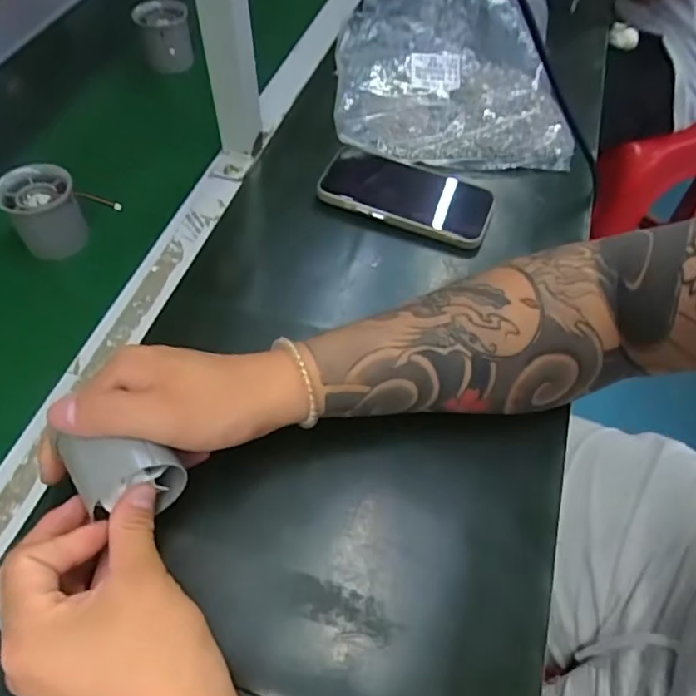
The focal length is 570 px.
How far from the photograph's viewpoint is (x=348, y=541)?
1.099 feet

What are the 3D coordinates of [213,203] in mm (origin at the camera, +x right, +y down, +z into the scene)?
(-117, -124, 497)

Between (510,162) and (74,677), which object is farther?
(510,162)

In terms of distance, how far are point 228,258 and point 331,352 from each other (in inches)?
6.98

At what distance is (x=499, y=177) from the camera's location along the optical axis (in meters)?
0.545

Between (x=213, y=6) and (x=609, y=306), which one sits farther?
(x=213, y=6)

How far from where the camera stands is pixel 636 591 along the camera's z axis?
0.455m

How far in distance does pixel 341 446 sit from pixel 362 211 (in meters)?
0.222

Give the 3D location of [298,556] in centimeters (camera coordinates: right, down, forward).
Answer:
(-2.9, 12.2, 32.8)

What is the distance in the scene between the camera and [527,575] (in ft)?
1.089

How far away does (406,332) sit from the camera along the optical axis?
34.1 cm

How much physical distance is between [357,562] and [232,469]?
9.5cm

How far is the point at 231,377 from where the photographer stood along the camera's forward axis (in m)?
0.309

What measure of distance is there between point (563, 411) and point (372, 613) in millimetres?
180

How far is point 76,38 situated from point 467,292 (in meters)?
1.071

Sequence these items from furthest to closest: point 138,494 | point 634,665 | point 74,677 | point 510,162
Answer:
point 510,162
point 634,665
point 138,494
point 74,677

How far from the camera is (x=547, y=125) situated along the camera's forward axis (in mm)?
570

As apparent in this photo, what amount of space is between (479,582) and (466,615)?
21mm

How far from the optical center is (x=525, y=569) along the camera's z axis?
0.334 m

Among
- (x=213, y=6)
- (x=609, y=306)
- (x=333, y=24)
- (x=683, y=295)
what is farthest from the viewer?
(x=333, y=24)

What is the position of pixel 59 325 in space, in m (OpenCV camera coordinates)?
(-0.319, -0.024, 0.625)

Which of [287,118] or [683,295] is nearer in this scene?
[683,295]

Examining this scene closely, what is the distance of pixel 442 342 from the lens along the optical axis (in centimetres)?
34.0
